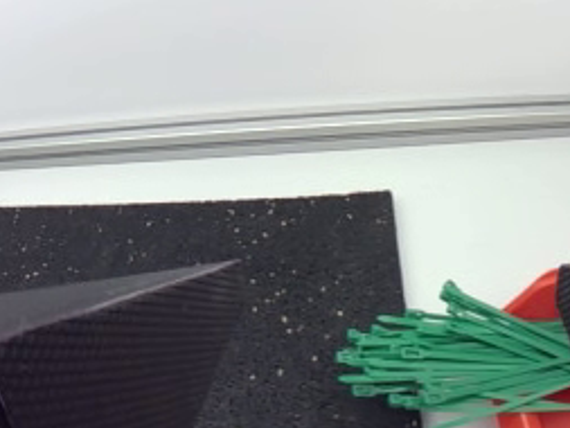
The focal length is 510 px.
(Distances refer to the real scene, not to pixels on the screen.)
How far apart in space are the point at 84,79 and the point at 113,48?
0.069 metres

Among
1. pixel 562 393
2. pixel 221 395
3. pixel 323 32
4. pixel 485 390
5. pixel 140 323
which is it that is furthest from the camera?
pixel 323 32

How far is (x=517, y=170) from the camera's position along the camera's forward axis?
21.41 inches

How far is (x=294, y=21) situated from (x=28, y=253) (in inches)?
16.01

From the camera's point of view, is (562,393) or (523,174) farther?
(523,174)

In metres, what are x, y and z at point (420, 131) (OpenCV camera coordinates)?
(0.160, -0.097, 0.587)

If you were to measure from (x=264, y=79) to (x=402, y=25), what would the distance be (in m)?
0.174

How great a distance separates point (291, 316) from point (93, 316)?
0.392 metres

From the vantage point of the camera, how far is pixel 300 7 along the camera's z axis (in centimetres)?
52.1

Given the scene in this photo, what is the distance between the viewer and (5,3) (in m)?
0.529

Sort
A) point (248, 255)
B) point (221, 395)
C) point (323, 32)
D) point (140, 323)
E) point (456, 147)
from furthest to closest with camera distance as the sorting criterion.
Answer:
1. point (456, 147)
2. point (323, 32)
3. point (248, 255)
4. point (221, 395)
5. point (140, 323)

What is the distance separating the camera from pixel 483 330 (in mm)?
340

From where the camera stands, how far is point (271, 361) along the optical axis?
43.3 cm

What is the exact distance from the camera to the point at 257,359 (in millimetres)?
436

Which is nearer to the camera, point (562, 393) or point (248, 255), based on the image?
point (562, 393)

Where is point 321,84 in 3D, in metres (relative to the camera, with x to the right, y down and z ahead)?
(0.041, -0.153, 0.595)

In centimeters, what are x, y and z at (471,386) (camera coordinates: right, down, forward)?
(11.9, 11.9, 31.5)

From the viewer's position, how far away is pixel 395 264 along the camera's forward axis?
47.6cm

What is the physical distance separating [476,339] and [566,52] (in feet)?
1.307

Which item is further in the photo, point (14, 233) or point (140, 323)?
point (14, 233)

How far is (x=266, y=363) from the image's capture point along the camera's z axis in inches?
16.97

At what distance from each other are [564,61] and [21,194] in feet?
2.384

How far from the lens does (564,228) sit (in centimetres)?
48.1
